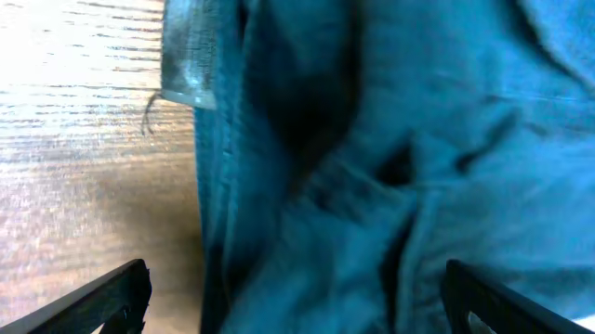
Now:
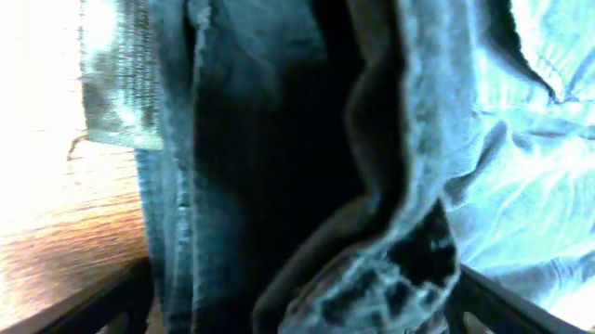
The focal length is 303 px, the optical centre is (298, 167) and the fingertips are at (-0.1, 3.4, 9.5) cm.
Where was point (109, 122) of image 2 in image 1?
[178, 84]
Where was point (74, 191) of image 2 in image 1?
[147, 138]
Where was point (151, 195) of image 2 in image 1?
[203, 147]
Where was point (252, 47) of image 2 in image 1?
[288, 29]
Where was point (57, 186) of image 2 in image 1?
[134, 132]
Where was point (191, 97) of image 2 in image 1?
[240, 65]
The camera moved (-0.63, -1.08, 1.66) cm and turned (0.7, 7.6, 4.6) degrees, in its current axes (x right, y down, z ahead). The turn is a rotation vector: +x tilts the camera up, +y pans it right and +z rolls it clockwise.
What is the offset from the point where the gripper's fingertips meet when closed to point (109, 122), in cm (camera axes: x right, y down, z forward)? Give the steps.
Same point in image 1: (178, 84)
Lens distortion: small
With the camera's turn undone = (178, 84) rotated by (-0.7, -7.6, -4.6) degrees = (122, 95)
Shift in y = 95 - 122 = -27 px
Pixels from centre = 95 - 167 = -72 px
Depth = (focal length * move down - pixels from centre * move ahead) / shift = (303 * (-1.08) - (-72) * 1.66) / (-27) = (-327.24 - (-119.52)) / (-27) = -207.72 / (-27) = 7.7 cm
Right of the camera = (x - centre x) * depth / focal length = (109 - 298) * 7.7 / 303 = -4.8 cm
Down from the camera = (y - centre y) * depth / focal length = (122 - 167) * 7.7 / 303 = -1.1 cm
From the fingertips = (right, down, depth) - fingertips = (-4.8, -1.1, 7.7) - (-0.1, 3.4, 9.5) = (-4.7, -4.5, -1.8) cm
Is that point where the fingertips would close? no
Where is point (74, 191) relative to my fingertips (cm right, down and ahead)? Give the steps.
Same point in image 1: (147, 138)
Lens distortion: small
With the camera's turn undone = (147, 138) rotated by (-0.7, -7.6, -4.6) degrees = (91, 154)
Shift in y = 154 - 191 = -37 px
Pixels from centre = 154 - 167 = -13 px
Depth = (focal length * move down - pixels from centre * move ahead) / shift = (303 * (-1.08) - (-13) * 1.66) / (-37) = (-327.24 - (-21.58)) / (-37) = -305.66 / (-37) = 8.3 cm
Right of the camera = (x - centre x) * depth / focal length = (74 - 298) * 8.3 / 303 = -6.1 cm
Down from the camera = (y - centre y) * depth / focal length = (191 - 167) * 8.3 / 303 = 0.7 cm
From the fingertips = (right, down, depth) - fingertips = (-6.1, 0.7, 8.3) - (-0.1, 3.4, 9.5) = (-6.0, -2.7, -1.2) cm
Is that point where the fingertips would close? no
